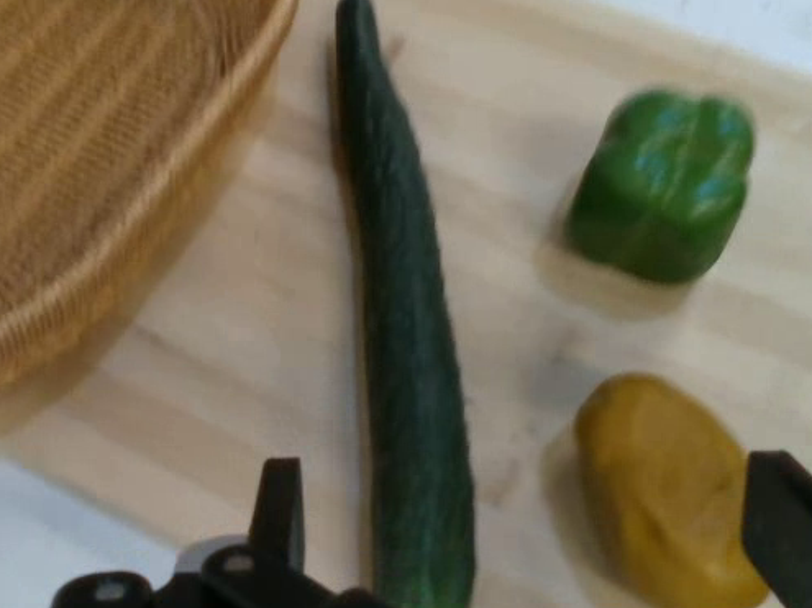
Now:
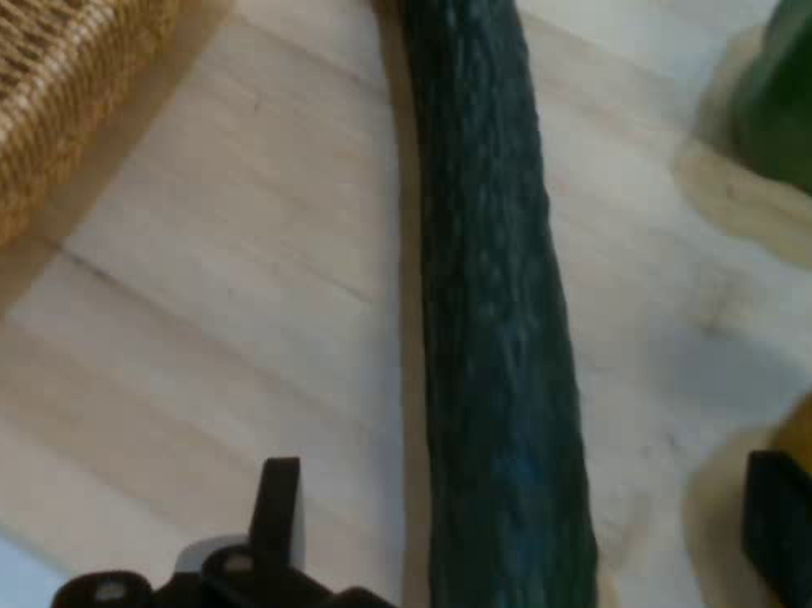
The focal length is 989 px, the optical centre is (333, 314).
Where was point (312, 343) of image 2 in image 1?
[297, 377]
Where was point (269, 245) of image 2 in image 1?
[268, 317]
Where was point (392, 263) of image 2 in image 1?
[348, 325]
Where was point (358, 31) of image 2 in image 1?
[323, 182]
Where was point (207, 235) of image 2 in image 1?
[227, 312]
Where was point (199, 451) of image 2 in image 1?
[225, 446]
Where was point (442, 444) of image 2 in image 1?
[377, 425]
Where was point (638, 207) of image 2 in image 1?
[509, 285]
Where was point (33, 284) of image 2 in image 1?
[114, 347]
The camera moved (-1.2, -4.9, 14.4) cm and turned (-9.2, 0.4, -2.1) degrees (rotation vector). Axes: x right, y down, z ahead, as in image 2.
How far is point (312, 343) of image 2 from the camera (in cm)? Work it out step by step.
Same point in image 1: (297, 377)
Lens distortion: small
Without the rotation = (297, 377) rotated by (9.2, -0.4, 2.1) degrees = (291, 216)
Disparity in y = 216 - 343 = -127 px
Pixels from centre = 216 - 314 = -98 px
Depth = (focal length · move down - pixels from centre · move ahead) / disparity = (989 · (-4.9) - (-98) · 14.4) / (-127) = (-4846.1 - (-1411.2)) / (-127) = -3434.9 / (-127) = 27.0 cm
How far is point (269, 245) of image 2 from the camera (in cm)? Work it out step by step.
Same point in image 1: (268, 317)
Lens distortion: small
Without the rotation = (268, 317) rotated by (9.2, -0.4, 2.1) degrees = (263, 154)
Disparity in y = 154 - 245 = -91 px
Pixels from centre = 154 - 314 = -160 px
Depth = (focal length · move down - pixels from centre · move ahead) / disparity = (989 · (-4.9) - (-160) · 14.4) / (-91) = (-4846.1 - (-2304)) / (-91) = -2542.1 / (-91) = 27.9 cm
